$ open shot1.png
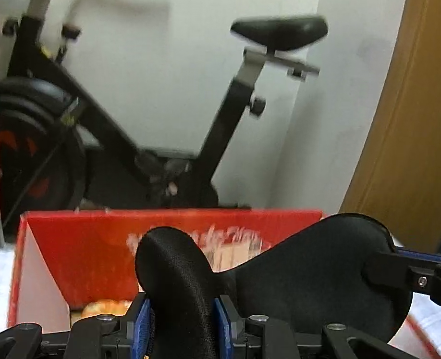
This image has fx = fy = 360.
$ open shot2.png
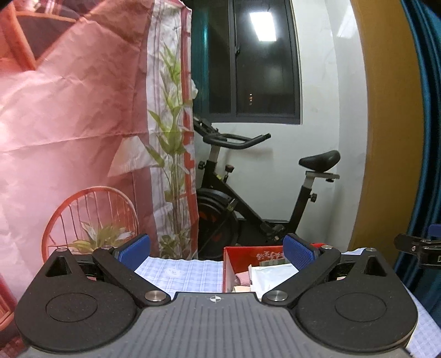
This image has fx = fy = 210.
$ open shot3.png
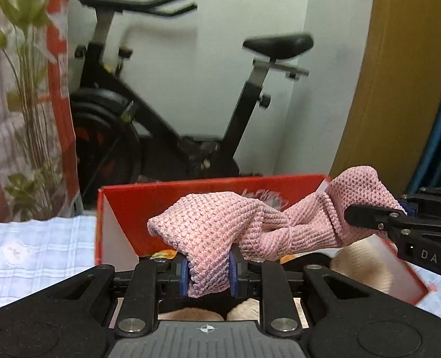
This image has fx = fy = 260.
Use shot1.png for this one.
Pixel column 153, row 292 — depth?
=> 129 millimeters.
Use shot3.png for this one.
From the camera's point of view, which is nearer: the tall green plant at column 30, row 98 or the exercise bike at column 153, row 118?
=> The tall green plant.
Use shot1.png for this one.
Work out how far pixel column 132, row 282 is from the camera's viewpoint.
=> 329 millimeters.
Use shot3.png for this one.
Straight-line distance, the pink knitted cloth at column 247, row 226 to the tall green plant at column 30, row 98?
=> 670 millimeters.
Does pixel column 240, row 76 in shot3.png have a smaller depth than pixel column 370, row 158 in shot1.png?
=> No.
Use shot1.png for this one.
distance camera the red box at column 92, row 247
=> 298 millimeters.
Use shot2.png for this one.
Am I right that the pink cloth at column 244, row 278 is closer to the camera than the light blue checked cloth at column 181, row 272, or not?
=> Yes.
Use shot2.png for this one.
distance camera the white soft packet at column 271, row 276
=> 452 millimeters.
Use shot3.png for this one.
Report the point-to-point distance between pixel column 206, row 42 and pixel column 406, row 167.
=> 925 millimeters.
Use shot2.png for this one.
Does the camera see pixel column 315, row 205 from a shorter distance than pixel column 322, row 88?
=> No.
